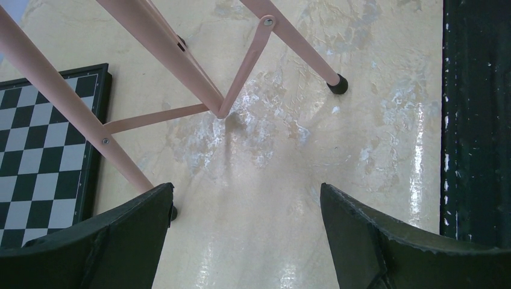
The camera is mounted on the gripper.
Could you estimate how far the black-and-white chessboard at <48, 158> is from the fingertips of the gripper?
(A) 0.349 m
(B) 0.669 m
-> (A) 0.349 m
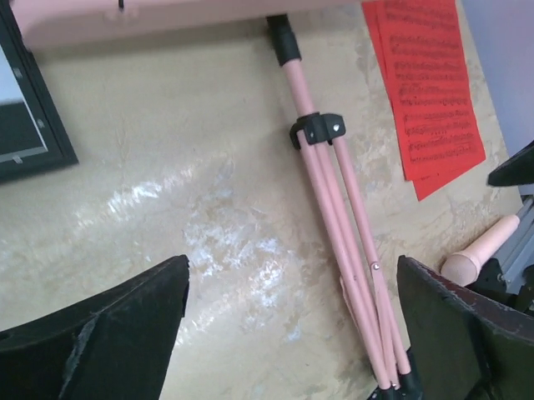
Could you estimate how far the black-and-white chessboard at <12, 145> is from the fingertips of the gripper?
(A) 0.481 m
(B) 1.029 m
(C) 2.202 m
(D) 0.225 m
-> (D) 0.225 m
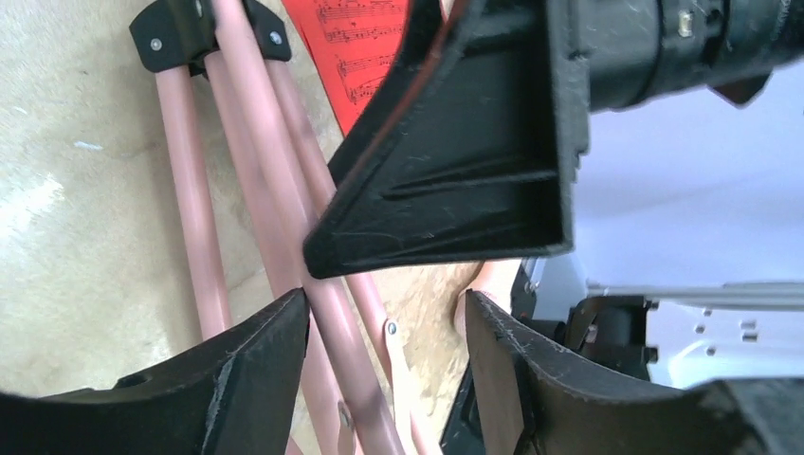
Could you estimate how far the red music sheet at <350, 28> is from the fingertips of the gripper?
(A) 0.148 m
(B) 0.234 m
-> (B) 0.234 m
